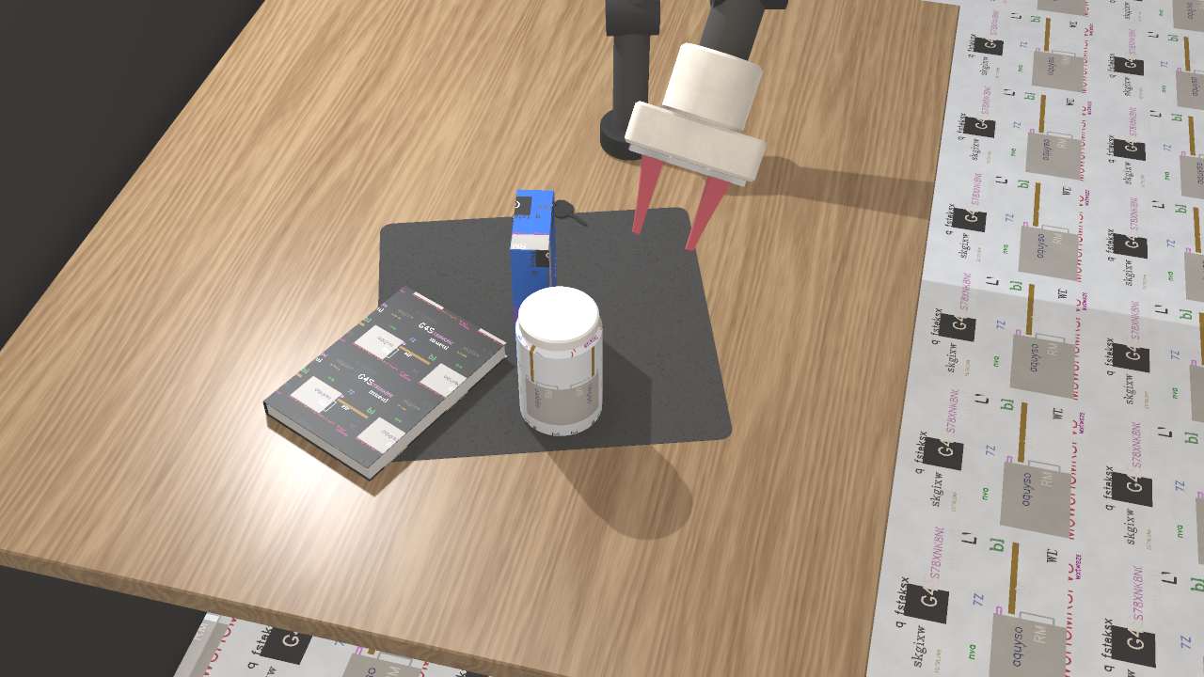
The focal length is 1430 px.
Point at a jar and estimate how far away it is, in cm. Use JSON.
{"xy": [560, 360], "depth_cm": 140.5}
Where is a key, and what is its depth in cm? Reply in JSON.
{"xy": [566, 211], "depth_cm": 173.9}
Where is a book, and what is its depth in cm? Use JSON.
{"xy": [386, 382], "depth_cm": 151.7}
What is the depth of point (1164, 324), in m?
2.76
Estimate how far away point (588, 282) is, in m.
1.66
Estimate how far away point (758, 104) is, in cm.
189.6
